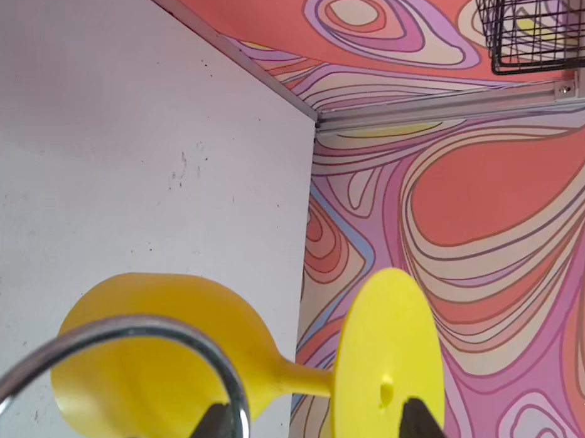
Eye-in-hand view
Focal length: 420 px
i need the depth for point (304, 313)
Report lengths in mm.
Approximately 819 mm.

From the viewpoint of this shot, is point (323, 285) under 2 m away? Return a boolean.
True

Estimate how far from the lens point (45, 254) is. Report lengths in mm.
Maybe 393 mm.

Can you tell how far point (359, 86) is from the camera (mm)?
Maybe 716 mm.

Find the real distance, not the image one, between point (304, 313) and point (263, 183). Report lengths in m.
~0.279 m

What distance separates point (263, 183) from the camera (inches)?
It's roughly 26.1 in from the lens.

